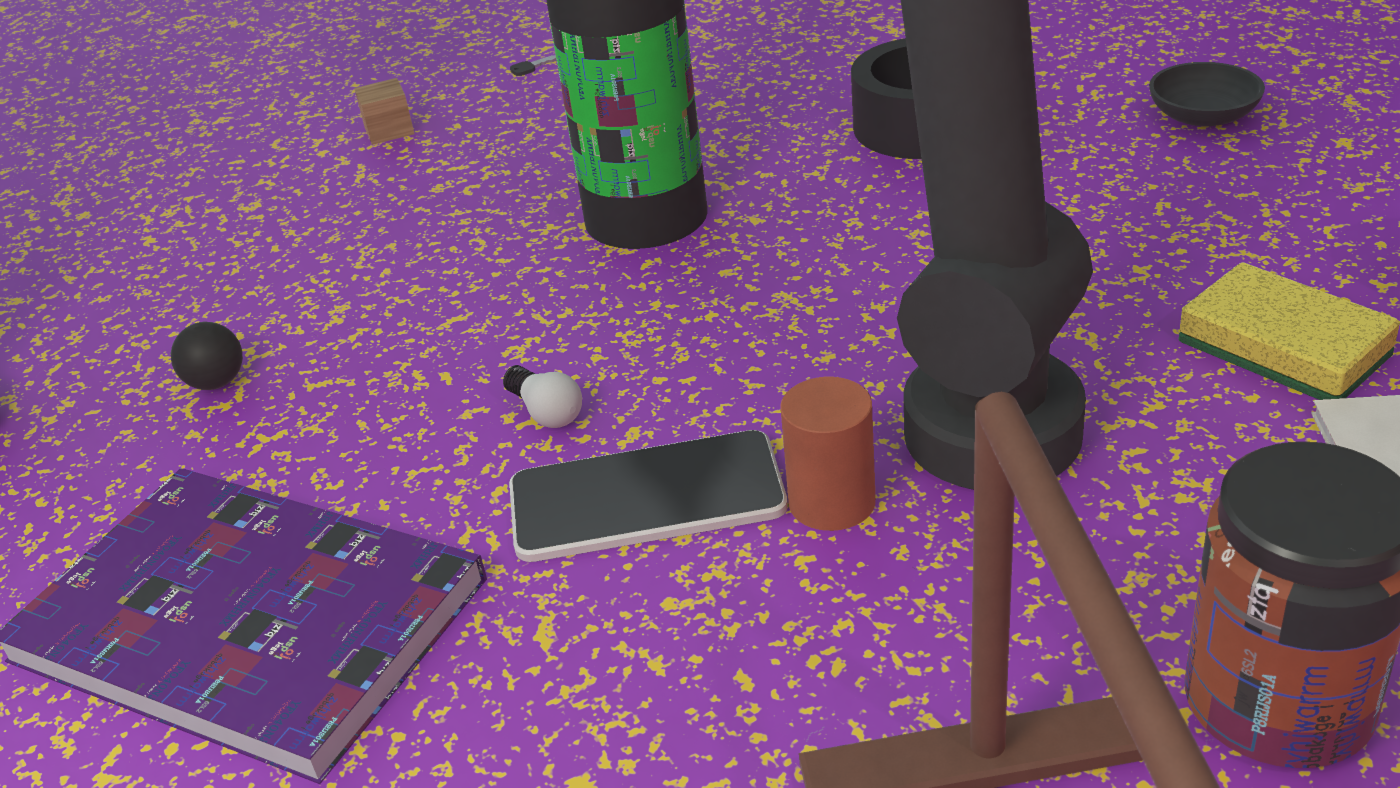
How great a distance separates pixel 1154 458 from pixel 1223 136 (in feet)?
1.208

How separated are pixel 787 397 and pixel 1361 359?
1.049ft

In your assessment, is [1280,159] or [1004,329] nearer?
[1004,329]

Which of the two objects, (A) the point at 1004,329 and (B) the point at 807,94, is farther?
(B) the point at 807,94

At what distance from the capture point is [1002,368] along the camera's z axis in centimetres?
72.7

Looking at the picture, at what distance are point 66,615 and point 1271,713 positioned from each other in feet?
1.884

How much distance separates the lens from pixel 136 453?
88.0 cm

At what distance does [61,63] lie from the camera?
1379 millimetres

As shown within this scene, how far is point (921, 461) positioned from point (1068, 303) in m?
0.117

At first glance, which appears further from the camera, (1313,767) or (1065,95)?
(1065,95)

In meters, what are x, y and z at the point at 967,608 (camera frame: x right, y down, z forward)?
(0.130, 0.104, 0.712)

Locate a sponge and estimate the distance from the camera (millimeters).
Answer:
(1289, 332), 820 millimeters

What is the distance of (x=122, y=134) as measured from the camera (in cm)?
124.0

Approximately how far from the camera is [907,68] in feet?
3.678

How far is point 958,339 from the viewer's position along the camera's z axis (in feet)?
2.399

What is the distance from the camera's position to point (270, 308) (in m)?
0.995

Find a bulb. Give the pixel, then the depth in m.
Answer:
(545,395), 0.837 m

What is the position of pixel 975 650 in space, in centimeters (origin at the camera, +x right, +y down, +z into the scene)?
(11.1, 10.3, 59.1)

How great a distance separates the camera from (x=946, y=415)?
2.545ft
